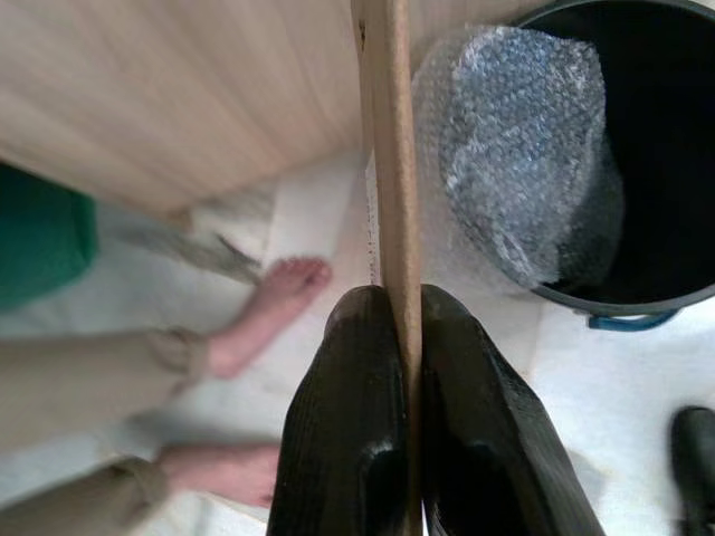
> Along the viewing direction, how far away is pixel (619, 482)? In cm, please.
Looks like 57.9 cm.
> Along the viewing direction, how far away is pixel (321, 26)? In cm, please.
Looks like 38.3 cm.
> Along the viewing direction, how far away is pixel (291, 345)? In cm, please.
Looks like 68.6 cm.
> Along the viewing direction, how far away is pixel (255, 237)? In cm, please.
Looks like 72.2 cm.
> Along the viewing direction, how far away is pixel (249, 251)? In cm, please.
Looks like 72.0 cm.
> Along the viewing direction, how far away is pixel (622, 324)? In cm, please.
Looks like 39.4 cm.
